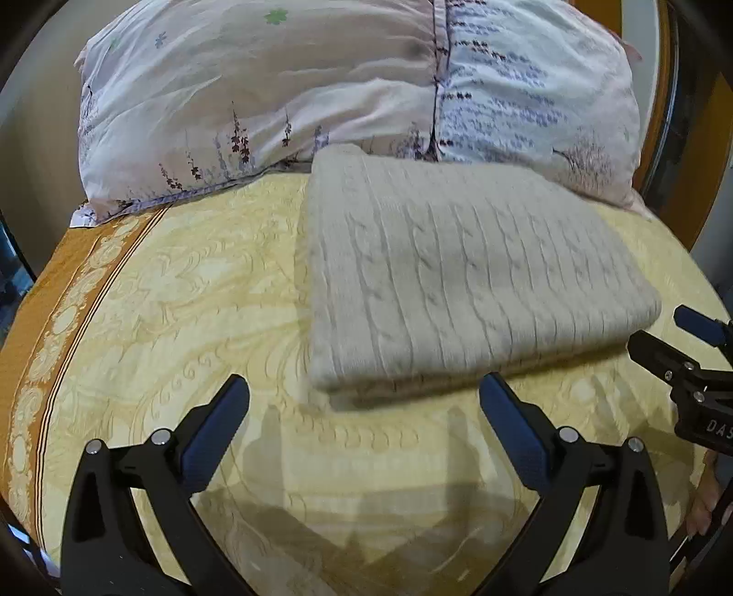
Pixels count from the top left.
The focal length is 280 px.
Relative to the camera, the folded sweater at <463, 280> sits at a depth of 137 mm.
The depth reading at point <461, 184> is 179 mm.
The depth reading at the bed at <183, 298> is 173 mm.
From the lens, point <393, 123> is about 269 mm away.
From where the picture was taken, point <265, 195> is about 267 mm away.
